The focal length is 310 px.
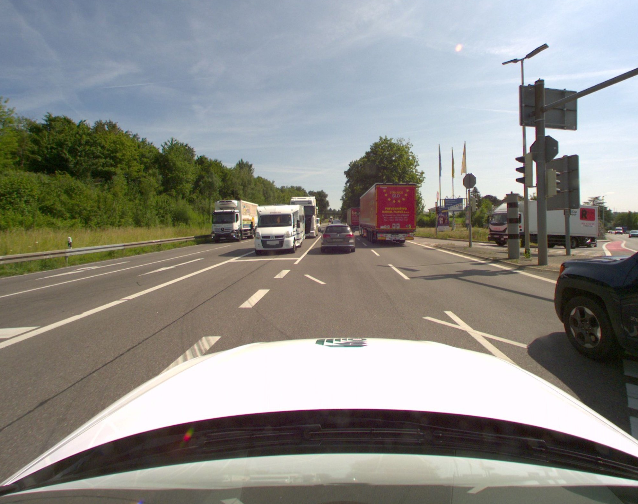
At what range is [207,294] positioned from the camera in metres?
7.22

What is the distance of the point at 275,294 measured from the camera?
279 inches

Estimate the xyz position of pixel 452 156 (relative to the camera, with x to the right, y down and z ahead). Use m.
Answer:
(18.59, -13.03, 40.84)

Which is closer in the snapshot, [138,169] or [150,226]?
[150,226]

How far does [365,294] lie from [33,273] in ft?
47.4

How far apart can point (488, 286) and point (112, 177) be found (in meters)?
51.1

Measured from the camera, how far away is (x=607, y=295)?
3.01 m

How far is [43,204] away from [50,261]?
23.2 meters

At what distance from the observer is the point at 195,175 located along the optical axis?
62.5 m

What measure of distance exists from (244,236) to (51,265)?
1782cm

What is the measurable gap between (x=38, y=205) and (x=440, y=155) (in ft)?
140

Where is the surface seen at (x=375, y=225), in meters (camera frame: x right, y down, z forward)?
(3.67, -1.69, 19.59)

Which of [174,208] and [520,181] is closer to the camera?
[520,181]

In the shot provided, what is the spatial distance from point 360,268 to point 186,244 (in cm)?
2095

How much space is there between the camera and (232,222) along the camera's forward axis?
29.3 meters

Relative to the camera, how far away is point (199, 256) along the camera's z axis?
668 inches

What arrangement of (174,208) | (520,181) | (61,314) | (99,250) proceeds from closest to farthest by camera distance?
1. (61,314)
2. (520,181)
3. (99,250)
4. (174,208)

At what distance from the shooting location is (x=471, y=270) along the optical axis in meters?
9.82

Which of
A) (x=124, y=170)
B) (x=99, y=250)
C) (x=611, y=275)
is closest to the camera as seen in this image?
(x=611, y=275)

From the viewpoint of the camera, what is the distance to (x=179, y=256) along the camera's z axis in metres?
18.3

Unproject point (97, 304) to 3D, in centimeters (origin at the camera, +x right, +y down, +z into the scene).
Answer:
(-458, 105, 693)

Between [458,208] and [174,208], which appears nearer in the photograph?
[458,208]

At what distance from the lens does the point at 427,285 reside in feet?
24.7
